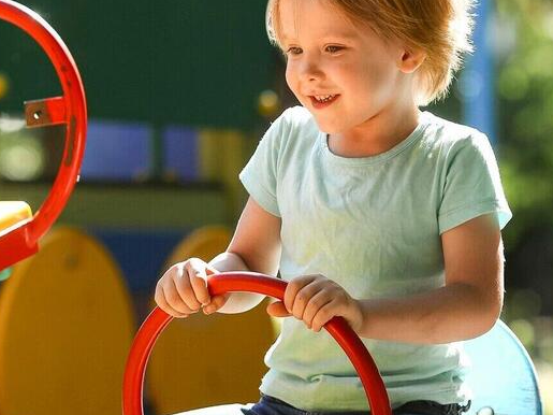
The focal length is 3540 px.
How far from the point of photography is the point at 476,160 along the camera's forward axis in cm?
476

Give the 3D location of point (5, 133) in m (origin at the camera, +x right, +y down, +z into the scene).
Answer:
(-2.60, -0.71, 34.06)

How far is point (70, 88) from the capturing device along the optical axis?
505cm

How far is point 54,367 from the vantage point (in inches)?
348

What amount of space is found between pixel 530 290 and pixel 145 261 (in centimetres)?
2626

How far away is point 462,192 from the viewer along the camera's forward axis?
469cm

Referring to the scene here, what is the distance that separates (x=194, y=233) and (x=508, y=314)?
19420 mm

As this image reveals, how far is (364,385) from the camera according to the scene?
4254 mm

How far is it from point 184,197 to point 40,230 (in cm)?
516

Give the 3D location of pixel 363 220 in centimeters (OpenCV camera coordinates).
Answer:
(12, 2, 477)

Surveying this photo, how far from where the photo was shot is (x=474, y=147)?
189 inches

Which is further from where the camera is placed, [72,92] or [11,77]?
[11,77]

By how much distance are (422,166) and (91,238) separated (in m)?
4.48

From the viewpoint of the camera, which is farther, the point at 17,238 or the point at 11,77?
the point at 11,77

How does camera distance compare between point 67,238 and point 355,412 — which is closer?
point 355,412

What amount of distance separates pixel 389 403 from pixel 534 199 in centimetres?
2721

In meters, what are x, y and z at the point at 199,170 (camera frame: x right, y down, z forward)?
(-0.25, -0.12, 11.39)

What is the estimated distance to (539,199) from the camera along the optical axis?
103ft

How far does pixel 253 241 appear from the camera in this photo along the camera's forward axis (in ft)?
16.6

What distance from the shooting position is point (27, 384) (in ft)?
28.6

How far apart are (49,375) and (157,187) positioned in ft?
4.83
